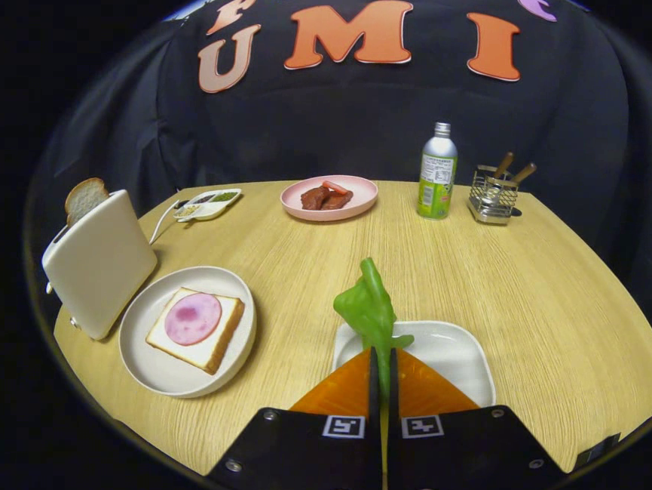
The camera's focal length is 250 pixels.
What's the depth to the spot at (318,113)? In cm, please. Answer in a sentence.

Looking through the camera, the spot at (318,113) is about 64.4 cm away.

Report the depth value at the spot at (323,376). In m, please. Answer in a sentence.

From the lens, the spot at (323,376) is about 0.192 m away.

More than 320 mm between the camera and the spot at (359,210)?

yep

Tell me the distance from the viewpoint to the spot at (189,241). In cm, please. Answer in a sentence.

Relative to the camera, the spot at (189,241) sits at a depth of 45.7 cm.

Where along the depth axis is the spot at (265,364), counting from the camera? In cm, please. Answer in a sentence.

Along the camera's viewing axis, the spot at (265,364) is 20.9 cm out.

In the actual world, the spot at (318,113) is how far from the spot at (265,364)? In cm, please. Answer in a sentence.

The spot at (265,364) lies at a distance from the spot at (318,113) of about 72.0 cm.

